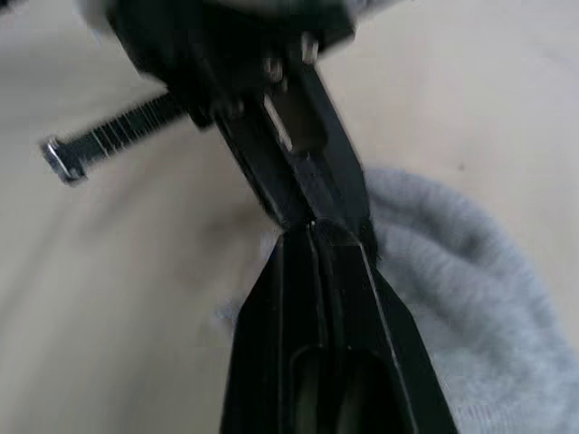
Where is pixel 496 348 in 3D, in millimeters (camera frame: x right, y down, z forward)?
(52, 33, 85)

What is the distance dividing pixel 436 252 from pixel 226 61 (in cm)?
8.0

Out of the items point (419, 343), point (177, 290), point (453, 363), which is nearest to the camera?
point (419, 343)

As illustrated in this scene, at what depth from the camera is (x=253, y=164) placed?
0.10 metres

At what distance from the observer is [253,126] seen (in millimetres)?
102

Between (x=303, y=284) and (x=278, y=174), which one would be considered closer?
(x=303, y=284)

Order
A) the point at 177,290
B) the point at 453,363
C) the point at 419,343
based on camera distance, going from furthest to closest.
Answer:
1. the point at 177,290
2. the point at 453,363
3. the point at 419,343

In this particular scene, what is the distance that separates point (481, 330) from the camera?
0.09 meters

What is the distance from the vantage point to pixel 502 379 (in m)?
0.08

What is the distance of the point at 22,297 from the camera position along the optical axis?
0.450ft

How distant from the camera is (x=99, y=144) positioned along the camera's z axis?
0.11 m

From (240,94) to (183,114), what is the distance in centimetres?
3.1

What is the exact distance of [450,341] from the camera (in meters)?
0.09

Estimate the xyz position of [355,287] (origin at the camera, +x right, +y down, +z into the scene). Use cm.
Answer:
(1.3, 1.3, 6.5)

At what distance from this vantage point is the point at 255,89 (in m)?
0.10

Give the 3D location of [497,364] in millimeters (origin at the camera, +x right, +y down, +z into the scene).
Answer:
(52, 36, 85)

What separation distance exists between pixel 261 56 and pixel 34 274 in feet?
0.42

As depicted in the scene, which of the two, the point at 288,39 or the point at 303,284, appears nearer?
the point at 303,284

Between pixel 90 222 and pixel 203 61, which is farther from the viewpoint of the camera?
pixel 90 222

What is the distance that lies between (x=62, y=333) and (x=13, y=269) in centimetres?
4.2

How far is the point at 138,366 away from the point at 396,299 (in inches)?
3.68

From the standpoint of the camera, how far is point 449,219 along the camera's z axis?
11.2cm
